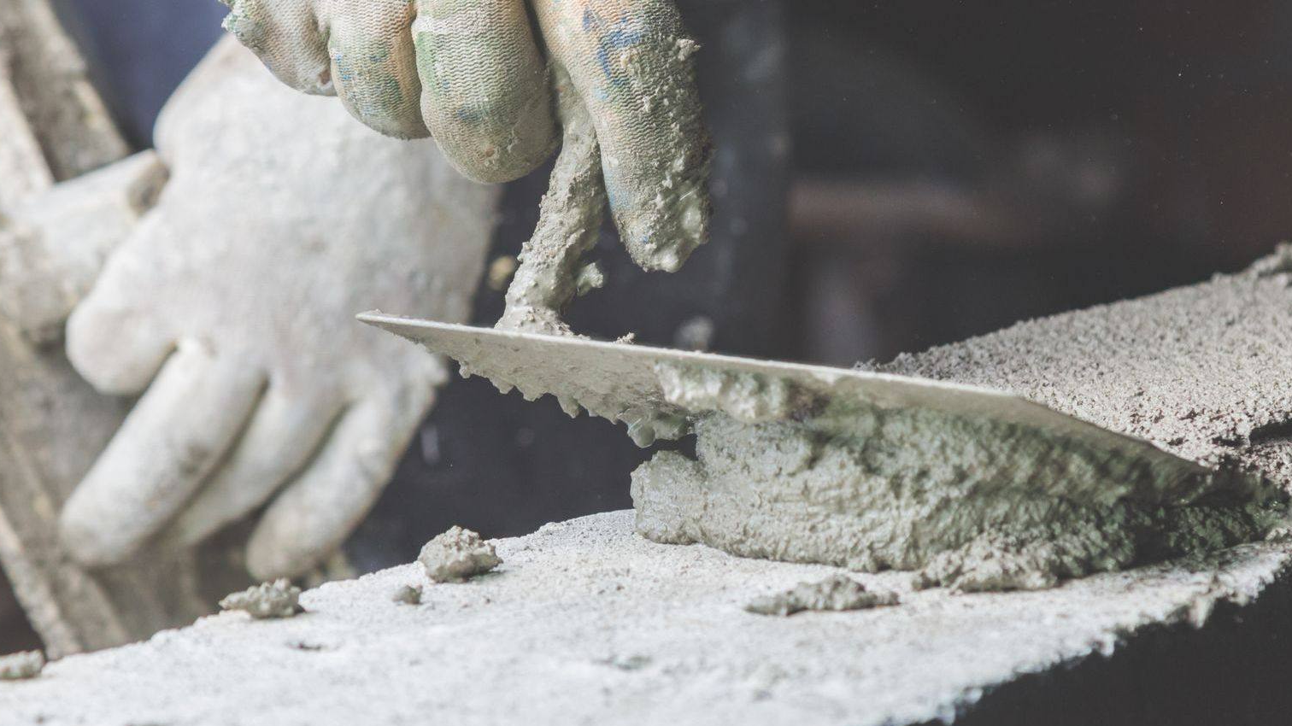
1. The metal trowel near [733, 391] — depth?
470 mm
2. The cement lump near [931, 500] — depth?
476 mm
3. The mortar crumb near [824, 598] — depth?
452 mm
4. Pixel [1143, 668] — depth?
434 mm
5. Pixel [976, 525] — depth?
478 mm
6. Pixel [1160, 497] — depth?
483 mm
